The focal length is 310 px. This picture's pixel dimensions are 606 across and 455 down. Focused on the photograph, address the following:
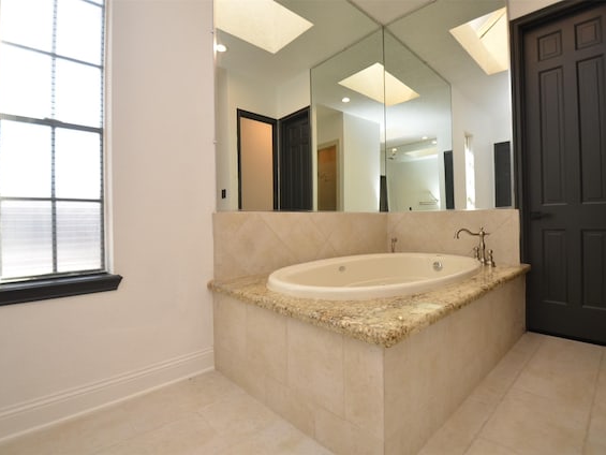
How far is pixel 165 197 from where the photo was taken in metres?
1.71

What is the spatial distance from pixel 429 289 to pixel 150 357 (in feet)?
4.84

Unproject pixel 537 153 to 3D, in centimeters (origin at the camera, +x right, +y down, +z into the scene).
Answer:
(173, -54, 218)

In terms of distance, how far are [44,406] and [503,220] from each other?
293 cm

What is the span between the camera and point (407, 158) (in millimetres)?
2973

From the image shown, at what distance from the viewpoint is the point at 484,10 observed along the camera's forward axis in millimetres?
2394

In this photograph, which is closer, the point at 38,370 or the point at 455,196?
the point at 38,370

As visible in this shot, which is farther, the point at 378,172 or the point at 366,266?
the point at 378,172

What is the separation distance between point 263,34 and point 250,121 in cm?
64

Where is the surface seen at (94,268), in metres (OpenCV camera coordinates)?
(-1.02, 0.20, 1.56)

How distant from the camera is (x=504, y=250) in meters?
2.29

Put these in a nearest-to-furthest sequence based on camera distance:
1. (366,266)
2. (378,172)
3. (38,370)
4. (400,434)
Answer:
(400,434) < (38,370) < (366,266) < (378,172)

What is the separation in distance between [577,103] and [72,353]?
10.8ft

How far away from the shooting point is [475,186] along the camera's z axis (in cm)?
249

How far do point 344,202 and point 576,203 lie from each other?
65.9 inches

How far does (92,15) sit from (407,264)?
8.43ft

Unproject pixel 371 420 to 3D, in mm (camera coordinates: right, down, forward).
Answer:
(233, 646, 1021)

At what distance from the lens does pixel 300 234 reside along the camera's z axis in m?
2.28

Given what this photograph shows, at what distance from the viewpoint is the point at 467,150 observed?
258cm

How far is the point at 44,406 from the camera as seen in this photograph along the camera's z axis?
1.38 meters

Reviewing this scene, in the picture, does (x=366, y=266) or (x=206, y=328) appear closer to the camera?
(x=206, y=328)

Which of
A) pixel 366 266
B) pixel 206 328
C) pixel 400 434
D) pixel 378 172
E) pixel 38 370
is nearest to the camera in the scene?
pixel 400 434

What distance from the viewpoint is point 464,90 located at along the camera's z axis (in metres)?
2.56
